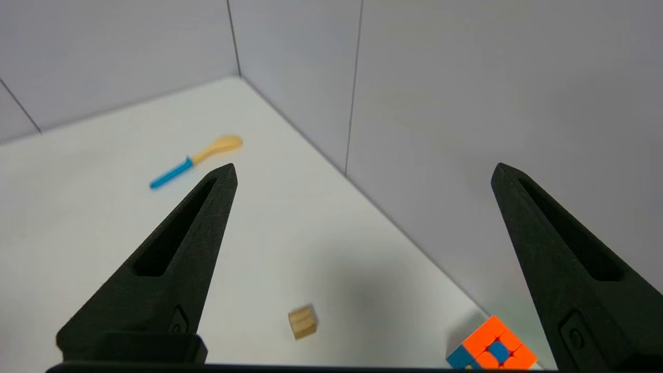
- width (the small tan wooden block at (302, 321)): 3.4cm
